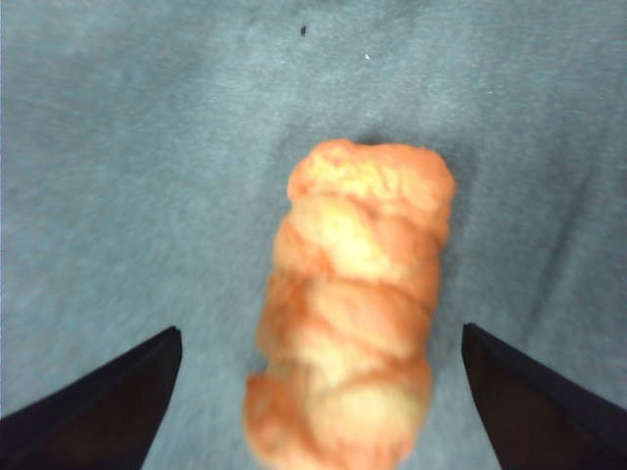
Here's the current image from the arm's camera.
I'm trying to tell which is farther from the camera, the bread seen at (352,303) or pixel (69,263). pixel (69,263)
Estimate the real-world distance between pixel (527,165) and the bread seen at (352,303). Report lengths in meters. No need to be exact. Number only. 0.09
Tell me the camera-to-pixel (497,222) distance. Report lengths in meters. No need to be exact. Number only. 0.17
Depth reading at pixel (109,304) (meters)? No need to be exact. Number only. 0.18
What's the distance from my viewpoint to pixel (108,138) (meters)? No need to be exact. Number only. 0.19
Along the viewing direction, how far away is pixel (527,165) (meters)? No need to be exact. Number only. 0.17
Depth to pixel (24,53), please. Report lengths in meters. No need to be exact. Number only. 0.21
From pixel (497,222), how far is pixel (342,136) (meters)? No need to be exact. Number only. 0.07
